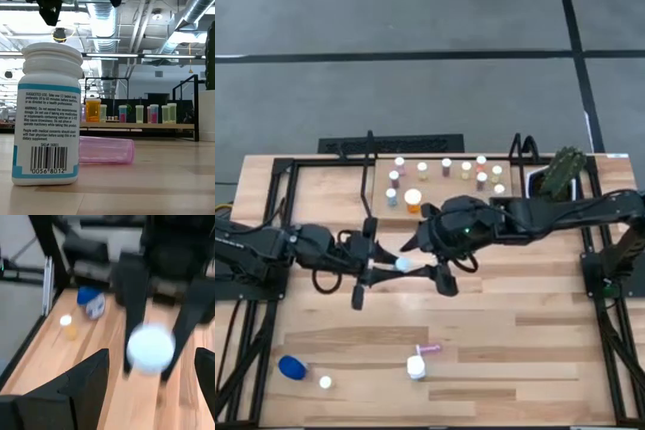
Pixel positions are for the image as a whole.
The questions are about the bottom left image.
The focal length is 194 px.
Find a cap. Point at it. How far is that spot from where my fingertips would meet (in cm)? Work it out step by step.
Where the fingertips would meet: pixel (153, 356), depth ≈ 10.9 cm
Cap: pixel (150, 347), depth ≈ 10.7 cm
Ahead = object depth - fingertip depth = 10.7 - 10.9 = -0.2 cm
Right of the fingertips ≈ -0.2 cm
Down from the fingertips ≈ -0.5 cm
Straight-line distance = sqrt(ahead^2 + right^2 + down^2) = sqrt((-0.2)^2 + (-0.2)^2 + (-0.5)^2) = 0.6 cm
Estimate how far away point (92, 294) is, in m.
0.459
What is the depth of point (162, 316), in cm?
52.2
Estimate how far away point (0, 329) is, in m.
1.416
